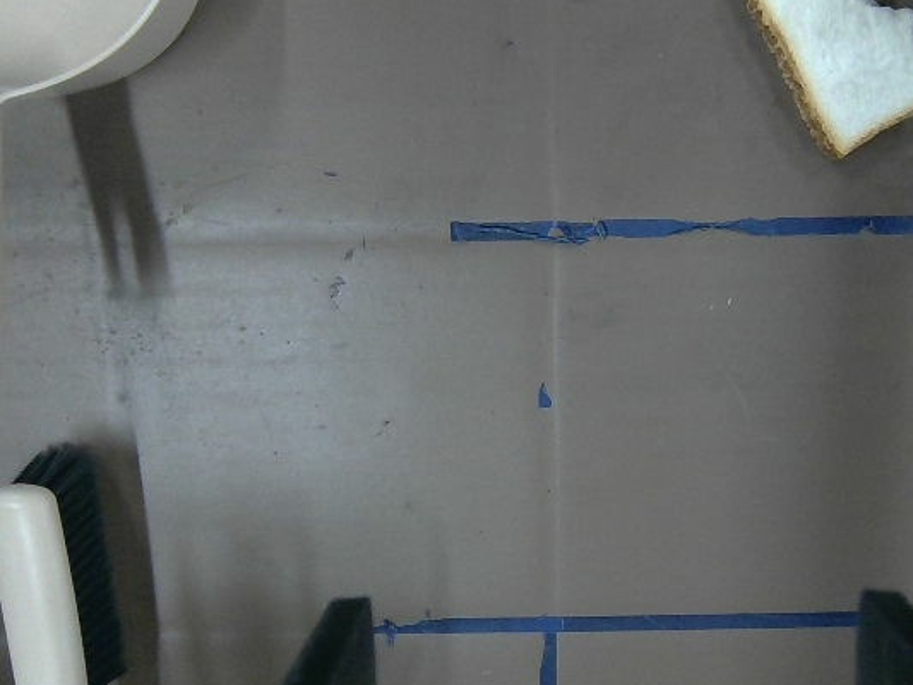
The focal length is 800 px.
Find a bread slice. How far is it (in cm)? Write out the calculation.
Pixel: (847, 50)
Edge pixels: (782, 68), (900, 9)
Span in pixels = √((900 − 782)² + (68 − 9)²) = 132 px
Physical span ≈ 6.6 cm
Distance = focal length × physical span ÷ span in pixels = 800 × 6.6 ÷ 132 = 40.0 cm
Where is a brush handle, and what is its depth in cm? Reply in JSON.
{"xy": [36, 577], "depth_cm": 42.0}
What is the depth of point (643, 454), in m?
0.466
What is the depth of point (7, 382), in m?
0.457
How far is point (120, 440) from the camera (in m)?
0.464
